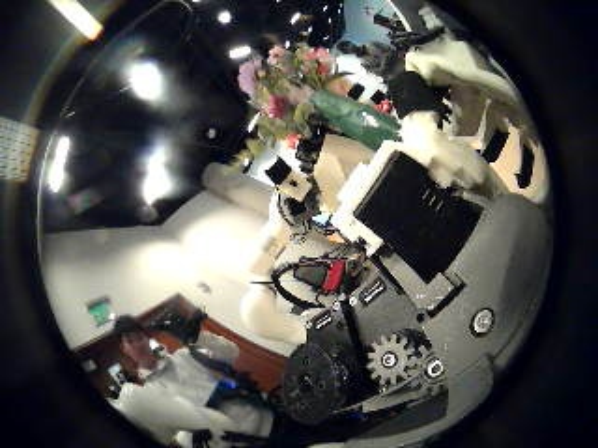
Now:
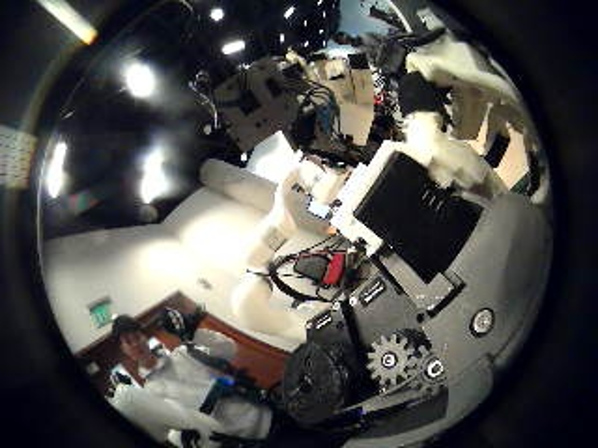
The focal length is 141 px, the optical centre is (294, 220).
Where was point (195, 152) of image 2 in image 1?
[196, 154]
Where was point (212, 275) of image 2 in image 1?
[211, 278]
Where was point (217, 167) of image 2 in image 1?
[219, 170]
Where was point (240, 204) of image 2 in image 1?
[241, 208]
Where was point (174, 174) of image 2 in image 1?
[175, 176]
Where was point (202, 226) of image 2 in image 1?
[203, 230]
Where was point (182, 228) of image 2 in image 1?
[182, 231]
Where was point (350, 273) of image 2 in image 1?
[350, 279]
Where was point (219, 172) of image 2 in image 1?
[221, 176]
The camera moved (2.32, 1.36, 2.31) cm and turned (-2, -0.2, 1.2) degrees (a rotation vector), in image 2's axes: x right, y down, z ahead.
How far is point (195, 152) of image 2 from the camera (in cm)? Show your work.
In image 1: (196, 154)
Lens distortion: too large to triangulate
Depth ~ 253.8 cm
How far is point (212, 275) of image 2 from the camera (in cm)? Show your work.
In image 1: (211, 278)
Lens distortion: too large to triangulate
Depth ~ 161.6 cm
